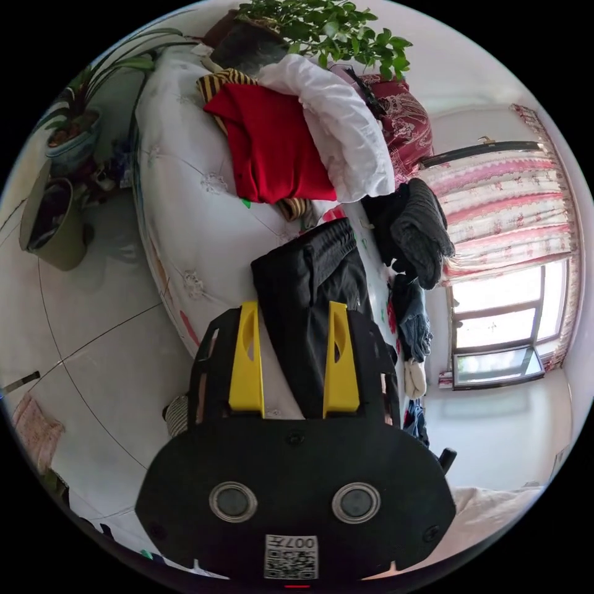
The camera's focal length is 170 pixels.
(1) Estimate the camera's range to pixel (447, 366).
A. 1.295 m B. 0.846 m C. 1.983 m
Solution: C
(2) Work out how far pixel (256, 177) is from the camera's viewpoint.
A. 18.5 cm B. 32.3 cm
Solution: A
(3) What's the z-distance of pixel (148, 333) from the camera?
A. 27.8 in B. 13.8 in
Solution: A
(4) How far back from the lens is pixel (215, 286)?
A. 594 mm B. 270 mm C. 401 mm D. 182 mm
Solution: D
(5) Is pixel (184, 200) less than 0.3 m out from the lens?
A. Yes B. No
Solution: A
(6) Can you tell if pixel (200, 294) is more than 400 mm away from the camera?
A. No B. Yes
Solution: A
